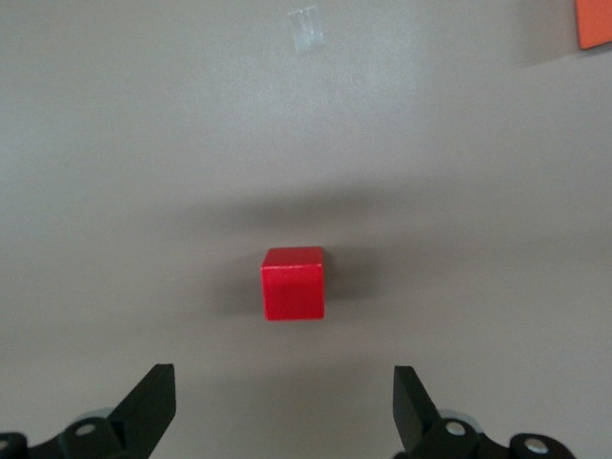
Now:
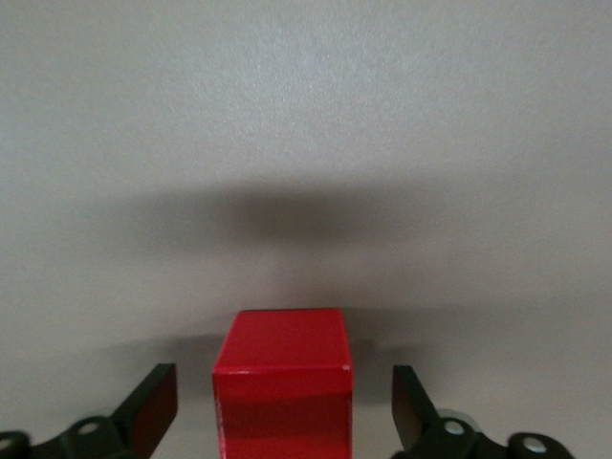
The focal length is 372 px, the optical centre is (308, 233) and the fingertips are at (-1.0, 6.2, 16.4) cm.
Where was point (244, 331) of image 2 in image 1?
[274, 253]
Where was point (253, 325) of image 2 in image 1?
[279, 252]
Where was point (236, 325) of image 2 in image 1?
[269, 252]
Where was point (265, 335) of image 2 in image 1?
[284, 255]
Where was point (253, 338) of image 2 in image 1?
[279, 256]
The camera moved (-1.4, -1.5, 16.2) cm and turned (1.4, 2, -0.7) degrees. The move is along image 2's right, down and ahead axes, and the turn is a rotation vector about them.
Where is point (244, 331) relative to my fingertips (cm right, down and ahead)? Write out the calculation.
Match in image 1: (274, 253)
Lens distortion: small
With the camera's turn undone = (274, 253) rotated by (-1.4, -2, 0.7) degrees = (260, 262)
Disparity in y = 262 - 331 = -69 px
Pixels from centre = 262 - 233 = 29 px
Depth = (focal length * move down - pixels from centre * move ahead) / disparity = (372 * (-1.5) - 29 * 16.2) / (-69) = (-558 - 469.8) / (-69) = -1027.8 / (-69) = 14.9 cm
Right of the camera = (x - centre x) * depth / focal length = (244 - 308) * 14.9 / 372 = -2.6 cm
Down from the camera = (y - centre y) * depth / focal length = (331 - 233) * 14.9 / 372 = 3.9 cm
From the fingertips = (right, down, depth) - fingertips = (-2.6, 3.9, 14.9) - (-1.0, 6.2, 16.4) = (-1.6, -2.3, -1.5) cm
Between the fingers? no
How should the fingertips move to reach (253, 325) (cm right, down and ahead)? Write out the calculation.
Match in image 1: (279, 252)
Lens distortion: small
With the camera's turn undone = (279, 252) rotated by (-1.4, -2, 0.7) degrees = (266, 261)
Disparity in y = 261 - 325 = -64 px
Pixels from centre = 261 - 233 = 28 px
Depth = (focal length * move down - pixels from centre * move ahead) / disparity = (372 * (-1.5) - 28 * 16.2) / (-64) = (-558 - 453.6) / (-64) = -1011.6 / (-64) = 15.8 cm
Right of the camera = (x - centre x) * depth / focal length = (253 - 308) * 15.8 / 372 = -2.3 cm
Down from the camera = (y - centre y) * depth / focal length = (325 - 233) * 15.8 / 372 = 3.9 cm
From the fingertips = (right, down, depth) - fingertips = (-2.3, 3.9, 15.8) - (-1.0, 6.2, 16.4) = (-1.3, -2.3, -0.6) cm
Between the fingers? no
